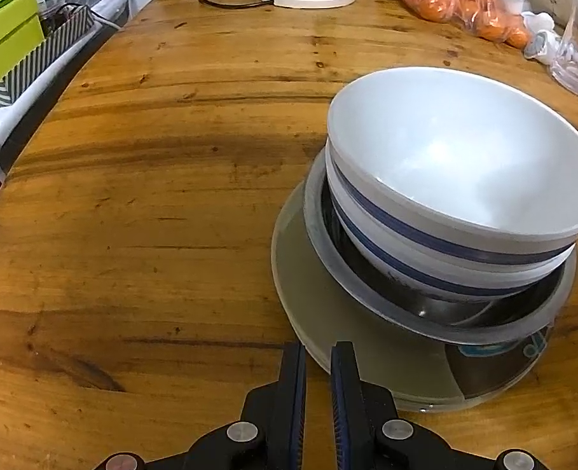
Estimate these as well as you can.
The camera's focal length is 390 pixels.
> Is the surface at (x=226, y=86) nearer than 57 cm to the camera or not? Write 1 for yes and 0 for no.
1
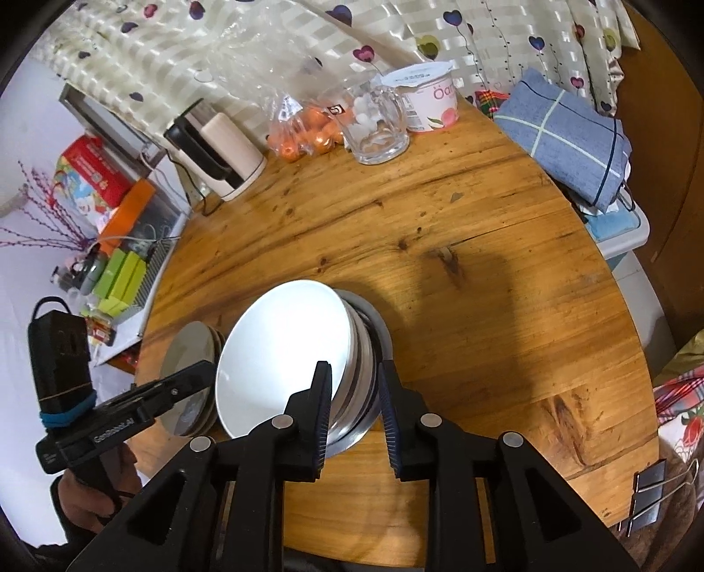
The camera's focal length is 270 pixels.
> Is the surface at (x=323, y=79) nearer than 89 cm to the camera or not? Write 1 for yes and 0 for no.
1
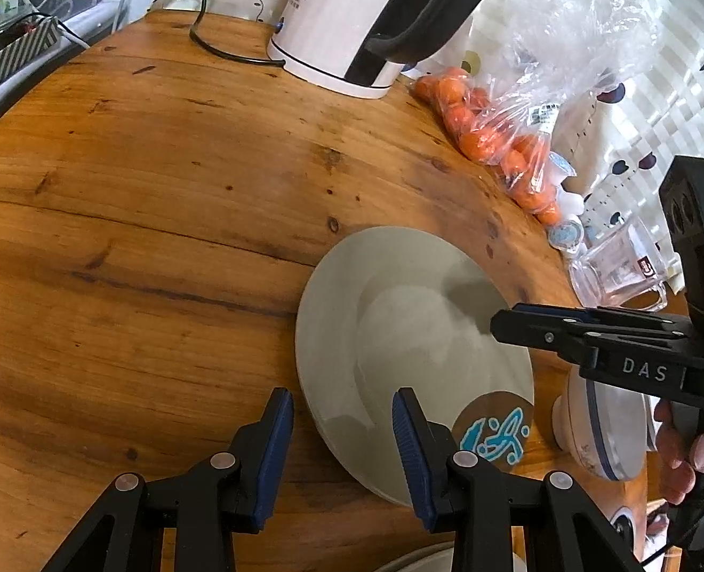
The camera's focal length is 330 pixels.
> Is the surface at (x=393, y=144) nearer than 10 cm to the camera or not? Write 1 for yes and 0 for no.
0
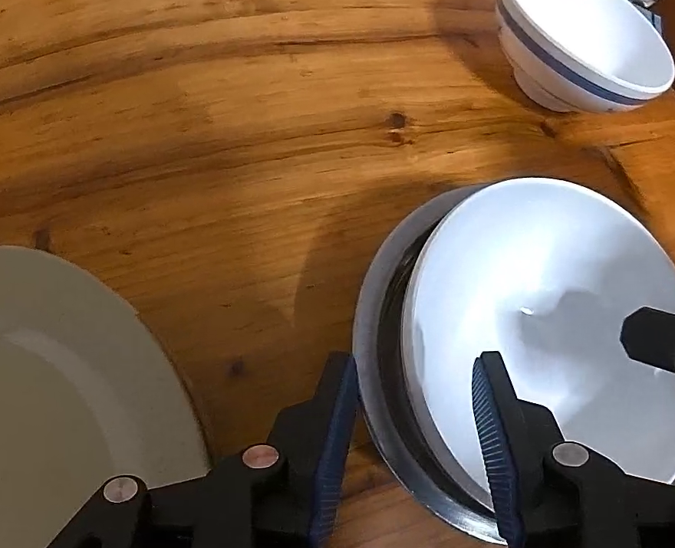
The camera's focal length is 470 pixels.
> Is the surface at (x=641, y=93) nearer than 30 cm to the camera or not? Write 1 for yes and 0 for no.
1
